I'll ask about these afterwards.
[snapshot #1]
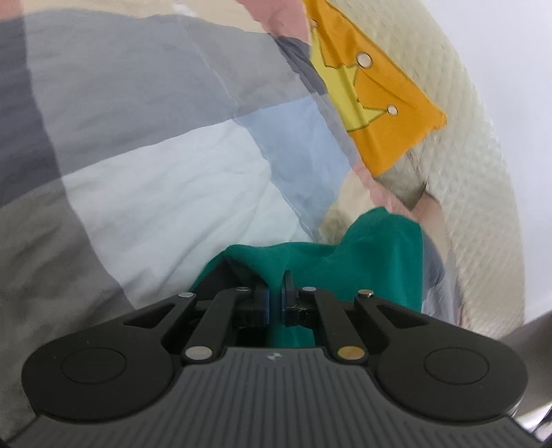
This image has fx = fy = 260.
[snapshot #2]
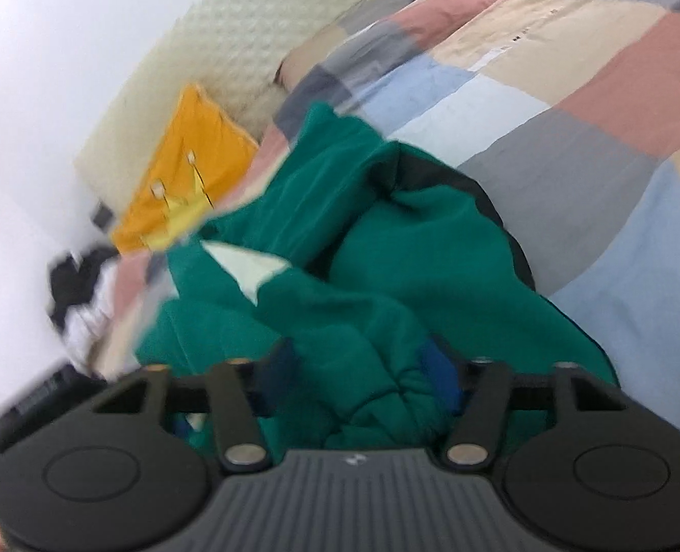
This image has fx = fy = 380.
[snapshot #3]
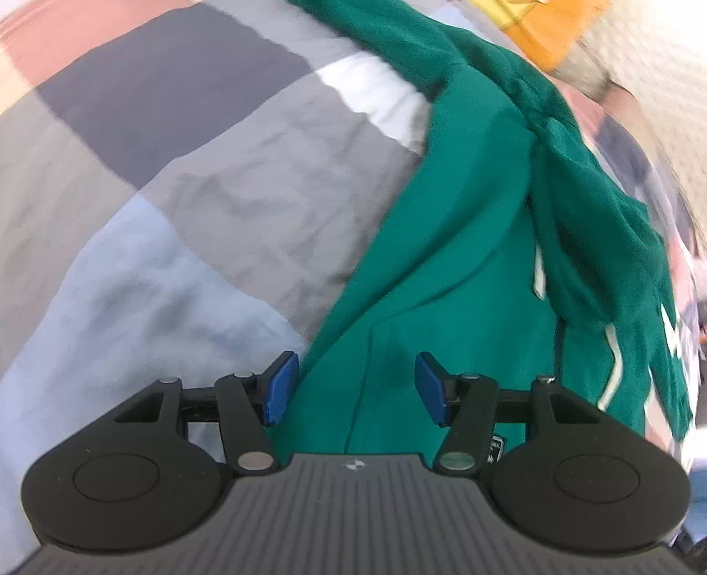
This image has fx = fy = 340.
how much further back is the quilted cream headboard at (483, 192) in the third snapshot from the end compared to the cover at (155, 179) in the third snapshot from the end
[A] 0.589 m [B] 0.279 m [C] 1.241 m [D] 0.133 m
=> A
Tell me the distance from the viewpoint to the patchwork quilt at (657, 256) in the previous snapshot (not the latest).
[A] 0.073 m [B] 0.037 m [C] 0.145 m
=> C
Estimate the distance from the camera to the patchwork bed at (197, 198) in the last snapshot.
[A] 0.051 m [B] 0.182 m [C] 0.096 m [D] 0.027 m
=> B
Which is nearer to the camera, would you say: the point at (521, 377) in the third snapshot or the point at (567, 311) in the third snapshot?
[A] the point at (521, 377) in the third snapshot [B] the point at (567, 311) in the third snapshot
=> A
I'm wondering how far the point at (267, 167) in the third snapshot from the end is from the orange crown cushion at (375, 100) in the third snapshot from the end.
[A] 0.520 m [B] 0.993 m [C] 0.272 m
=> A
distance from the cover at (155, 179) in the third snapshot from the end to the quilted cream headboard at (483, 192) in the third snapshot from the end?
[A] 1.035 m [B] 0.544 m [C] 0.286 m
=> A
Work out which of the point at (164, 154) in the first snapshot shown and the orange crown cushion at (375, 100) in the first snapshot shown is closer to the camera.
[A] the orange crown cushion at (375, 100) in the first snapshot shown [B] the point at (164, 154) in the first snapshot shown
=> B
